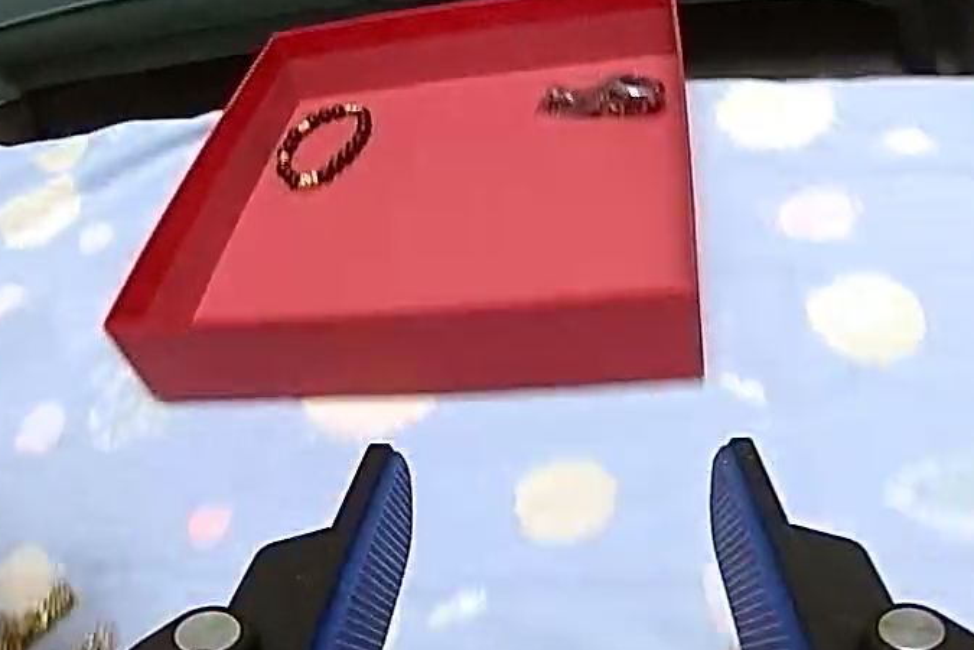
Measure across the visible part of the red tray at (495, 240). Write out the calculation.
True size: about 25.1 cm
Edges: (164, 211), (690, 176)
Size in the image = sqrt((690 - 164)^2 + (211 - 176)^2) = 527 px
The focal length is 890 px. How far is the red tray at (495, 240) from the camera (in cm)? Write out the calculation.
Depth = focal length * true size / size in the image = 890 * 25.1 / 527 = 42.4 cm
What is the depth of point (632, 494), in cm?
29.2
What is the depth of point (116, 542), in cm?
30.9
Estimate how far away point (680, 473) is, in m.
0.295
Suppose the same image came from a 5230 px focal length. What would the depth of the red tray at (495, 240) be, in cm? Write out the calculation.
Depth = focal length * true size / size in the image = 5230 * 25.1 / 527 = 249.1 cm
